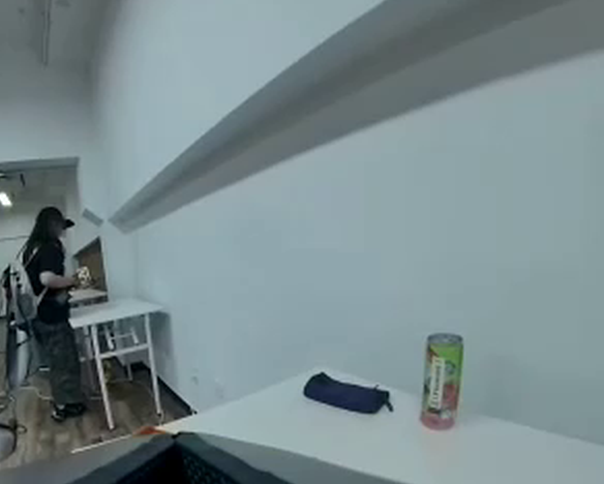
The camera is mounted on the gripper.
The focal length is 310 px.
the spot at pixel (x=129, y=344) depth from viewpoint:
170 cm
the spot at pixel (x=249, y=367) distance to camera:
124 cm
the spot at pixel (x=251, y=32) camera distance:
79 cm
